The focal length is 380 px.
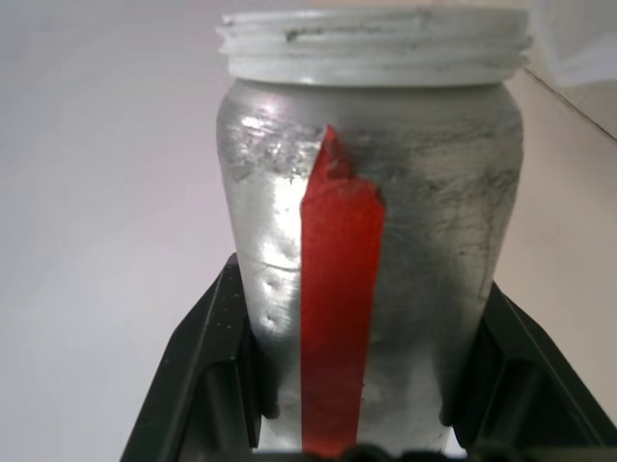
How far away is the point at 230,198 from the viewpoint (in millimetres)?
60

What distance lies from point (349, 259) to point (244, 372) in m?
0.027

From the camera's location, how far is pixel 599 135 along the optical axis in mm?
177

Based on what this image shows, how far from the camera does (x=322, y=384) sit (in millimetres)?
64

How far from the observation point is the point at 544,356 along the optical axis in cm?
6.1

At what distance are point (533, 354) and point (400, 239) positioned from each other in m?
0.031

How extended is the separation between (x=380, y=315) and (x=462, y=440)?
38 millimetres

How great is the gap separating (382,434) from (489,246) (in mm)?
40

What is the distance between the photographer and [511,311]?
70 millimetres

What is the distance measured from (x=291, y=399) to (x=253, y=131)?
47 mm

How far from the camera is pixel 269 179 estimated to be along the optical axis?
0.055 meters

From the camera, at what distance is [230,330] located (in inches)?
2.52

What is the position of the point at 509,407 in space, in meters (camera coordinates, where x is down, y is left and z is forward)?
(0.030, -0.034, 0.064)

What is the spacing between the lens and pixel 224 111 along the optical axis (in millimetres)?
61

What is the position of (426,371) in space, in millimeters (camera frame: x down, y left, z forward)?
(23, -20, 63)

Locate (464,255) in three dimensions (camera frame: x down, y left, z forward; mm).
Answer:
(3, -23, 56)

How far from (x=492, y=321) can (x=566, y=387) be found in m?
0.014

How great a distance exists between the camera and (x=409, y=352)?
0.060 metres
